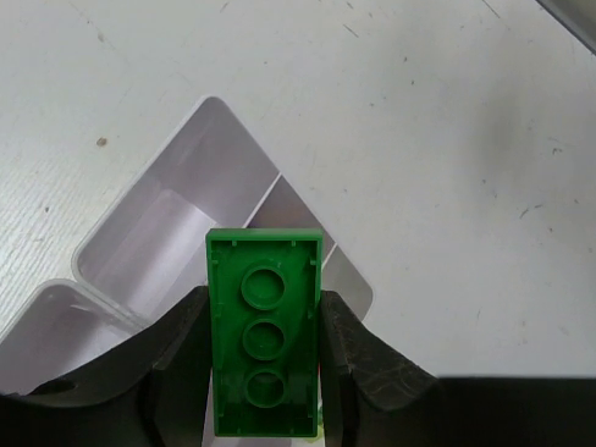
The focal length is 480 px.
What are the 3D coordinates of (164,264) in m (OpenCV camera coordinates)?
(-0.087, 0.027, 0.308)

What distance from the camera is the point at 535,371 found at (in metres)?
0.425

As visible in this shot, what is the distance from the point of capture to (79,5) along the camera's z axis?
32.4cm

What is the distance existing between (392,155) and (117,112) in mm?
218

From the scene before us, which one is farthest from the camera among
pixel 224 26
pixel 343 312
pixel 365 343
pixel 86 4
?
pixel 224 26

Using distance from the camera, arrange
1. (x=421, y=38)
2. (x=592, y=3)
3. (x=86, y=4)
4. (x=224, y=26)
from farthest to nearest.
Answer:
(x=592, y=3), (x=421, y=38), (x=224, y=26), (x=86, y=4)

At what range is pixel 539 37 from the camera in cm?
51.6

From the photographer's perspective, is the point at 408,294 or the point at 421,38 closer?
the point at 408,294

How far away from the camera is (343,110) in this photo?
0.395 metres

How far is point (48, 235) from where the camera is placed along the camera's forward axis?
28.7cm

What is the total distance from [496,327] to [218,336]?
0.345 m

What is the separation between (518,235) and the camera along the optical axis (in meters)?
0.448

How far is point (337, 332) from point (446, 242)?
327 mm

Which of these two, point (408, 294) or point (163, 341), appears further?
point (408, 294)

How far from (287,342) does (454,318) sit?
29.9cm

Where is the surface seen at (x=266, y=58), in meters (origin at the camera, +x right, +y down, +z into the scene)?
(-0.024, -0.127, 0.375)

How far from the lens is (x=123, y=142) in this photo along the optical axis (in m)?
0.317

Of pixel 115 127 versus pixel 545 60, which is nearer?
pixel 115 127

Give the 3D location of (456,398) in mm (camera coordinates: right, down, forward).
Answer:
(13, 14, 39)

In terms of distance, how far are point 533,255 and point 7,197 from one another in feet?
1.414

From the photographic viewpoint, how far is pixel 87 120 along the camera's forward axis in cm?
31.1

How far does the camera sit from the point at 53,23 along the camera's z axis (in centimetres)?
31.4

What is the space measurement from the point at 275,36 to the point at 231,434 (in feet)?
1.051
